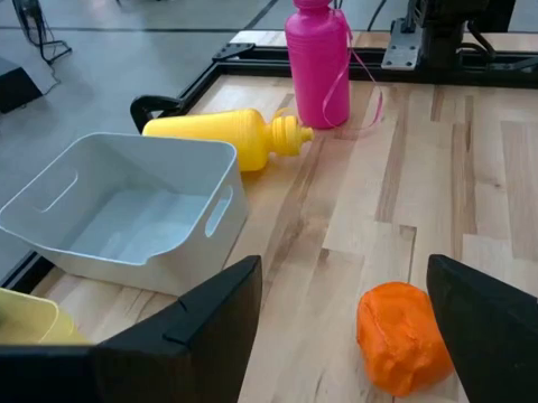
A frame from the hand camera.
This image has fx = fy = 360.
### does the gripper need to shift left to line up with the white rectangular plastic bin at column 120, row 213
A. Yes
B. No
A

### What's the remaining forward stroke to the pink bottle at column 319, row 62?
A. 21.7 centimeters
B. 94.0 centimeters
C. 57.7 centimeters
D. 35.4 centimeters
D

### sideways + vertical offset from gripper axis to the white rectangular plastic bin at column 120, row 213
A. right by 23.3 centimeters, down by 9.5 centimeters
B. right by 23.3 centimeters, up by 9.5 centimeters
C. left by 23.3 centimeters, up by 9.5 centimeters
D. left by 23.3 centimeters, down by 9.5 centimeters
D

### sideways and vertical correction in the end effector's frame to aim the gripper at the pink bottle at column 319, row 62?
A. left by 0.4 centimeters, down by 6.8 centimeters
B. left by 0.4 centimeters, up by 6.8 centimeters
B

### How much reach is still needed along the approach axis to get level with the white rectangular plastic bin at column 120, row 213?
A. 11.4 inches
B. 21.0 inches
A

